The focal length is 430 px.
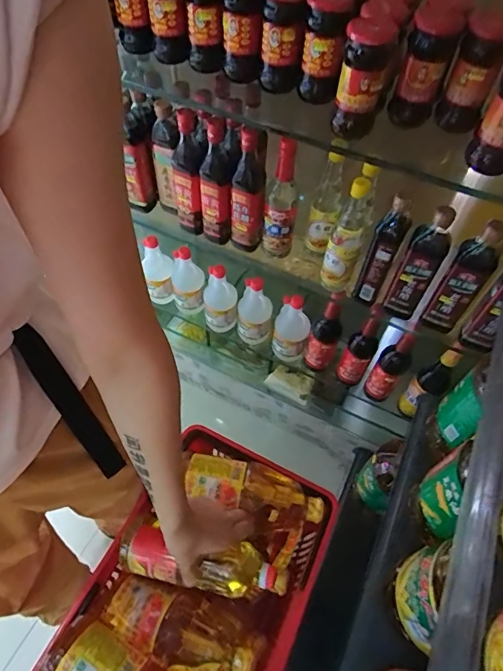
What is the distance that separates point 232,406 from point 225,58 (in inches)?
46.01

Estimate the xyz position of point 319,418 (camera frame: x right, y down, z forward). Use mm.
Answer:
(216, 262, 1344)

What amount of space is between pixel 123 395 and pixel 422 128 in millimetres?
577

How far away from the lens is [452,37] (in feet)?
1.903

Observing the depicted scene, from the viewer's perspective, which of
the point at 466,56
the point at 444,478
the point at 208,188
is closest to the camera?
the point at 466,56

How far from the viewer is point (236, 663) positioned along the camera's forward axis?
64.3 centimetres

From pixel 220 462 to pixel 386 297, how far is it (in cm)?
44.8

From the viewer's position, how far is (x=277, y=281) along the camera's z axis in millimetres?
1295

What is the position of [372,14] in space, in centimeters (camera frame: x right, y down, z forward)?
(16.1, -42.5, 56.4)

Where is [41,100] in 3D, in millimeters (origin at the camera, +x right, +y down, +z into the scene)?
(-110, -123, 223)

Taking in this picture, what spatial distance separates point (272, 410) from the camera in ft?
4.873

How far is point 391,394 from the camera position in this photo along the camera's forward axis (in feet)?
3.608

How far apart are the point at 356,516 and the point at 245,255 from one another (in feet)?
2.850

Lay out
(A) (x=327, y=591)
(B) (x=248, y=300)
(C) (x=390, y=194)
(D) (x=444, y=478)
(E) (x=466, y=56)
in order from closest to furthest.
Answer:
(E) (x=466, y=56), (D) (x=444, y=478), (C) (x=390, y=194), (B) (x=248, y=300), (A) (x=327, y=591)

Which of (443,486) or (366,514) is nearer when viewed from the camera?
(443,486)

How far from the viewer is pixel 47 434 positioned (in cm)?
48.0

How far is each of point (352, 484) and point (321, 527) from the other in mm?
532

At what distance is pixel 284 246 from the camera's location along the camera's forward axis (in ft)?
2.951

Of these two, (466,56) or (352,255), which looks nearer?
(466,56)

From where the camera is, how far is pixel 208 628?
66.1 centimetres

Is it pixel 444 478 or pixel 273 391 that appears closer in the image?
pixel 444 478

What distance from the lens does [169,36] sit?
2.414ft

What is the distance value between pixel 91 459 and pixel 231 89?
28.41 inches
